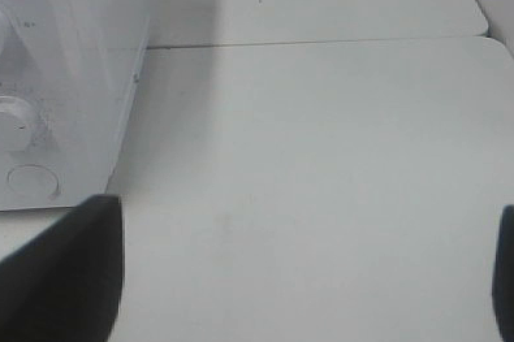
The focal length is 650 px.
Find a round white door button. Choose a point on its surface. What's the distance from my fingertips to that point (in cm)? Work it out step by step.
Where the fingertips would meet: pixel (317, 245), depth ≈ 12.0 cm
Round white door button: pixel (31, 181), depth ≈ 49.1 cm
Forward = object depth - fingertip depth = 49.1 - 12.0 = 37.1 cm
Right of the fingertips ≈ -21.3 cm
Down from the fingertips ≈ 4.7 cm
Total distance = √(forward² + right² + down²) = √(37.1² + (-21.3)² + 4.7²) = 43.0 cm
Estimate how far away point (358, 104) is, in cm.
63.5
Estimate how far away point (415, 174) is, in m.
0.56
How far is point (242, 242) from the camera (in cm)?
49.8
